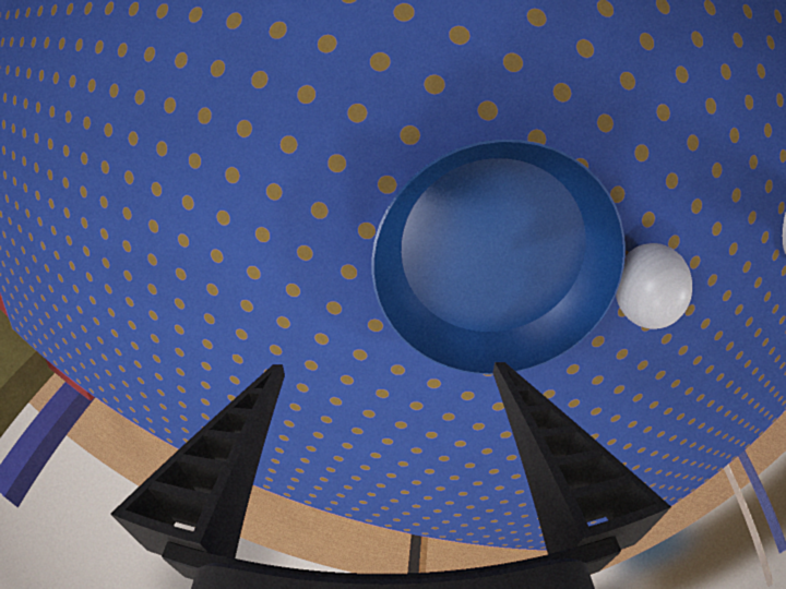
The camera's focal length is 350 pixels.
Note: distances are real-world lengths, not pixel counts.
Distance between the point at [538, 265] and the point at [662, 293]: 83 mm
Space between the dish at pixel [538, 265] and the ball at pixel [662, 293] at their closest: 8 mm
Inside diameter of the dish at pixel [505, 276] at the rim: 146 mm
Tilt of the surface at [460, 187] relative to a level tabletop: 0°
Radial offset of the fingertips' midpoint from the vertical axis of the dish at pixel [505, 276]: 61 mm
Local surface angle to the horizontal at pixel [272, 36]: 0°
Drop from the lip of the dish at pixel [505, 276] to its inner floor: 30 mm
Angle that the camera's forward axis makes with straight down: 32°
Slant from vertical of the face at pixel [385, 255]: 26°
